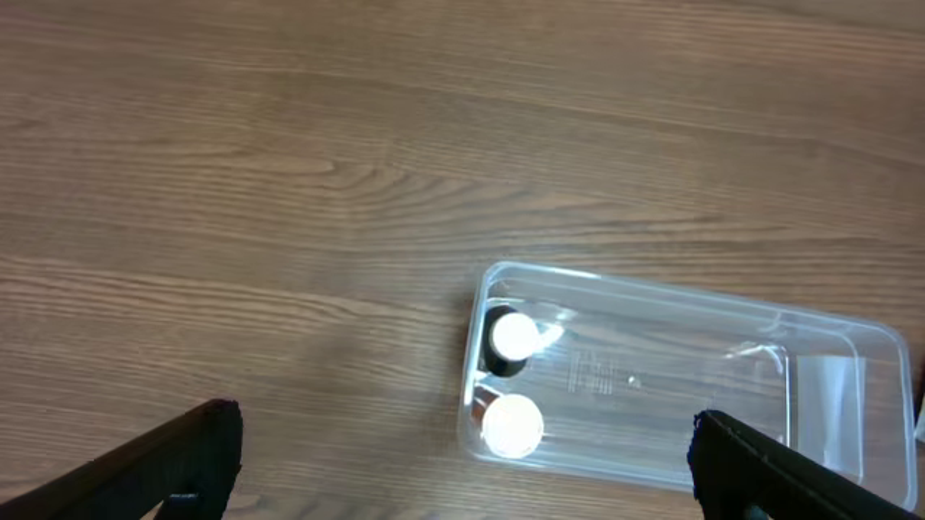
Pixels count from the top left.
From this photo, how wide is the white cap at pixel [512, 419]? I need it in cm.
approx. 3.4 cm

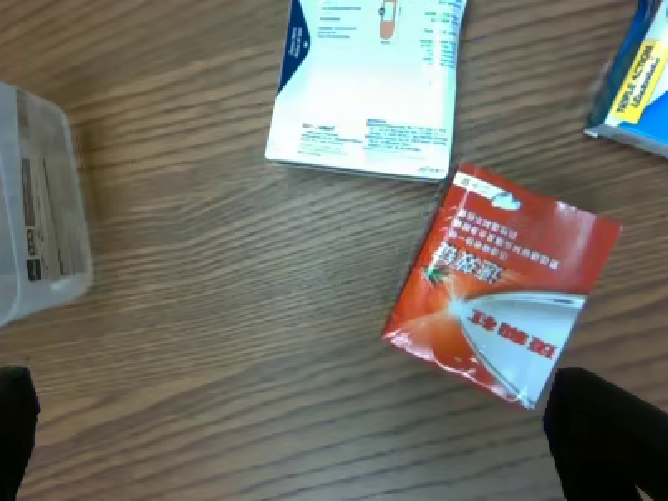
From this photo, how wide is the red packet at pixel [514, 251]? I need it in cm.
approx. 6.8 cm

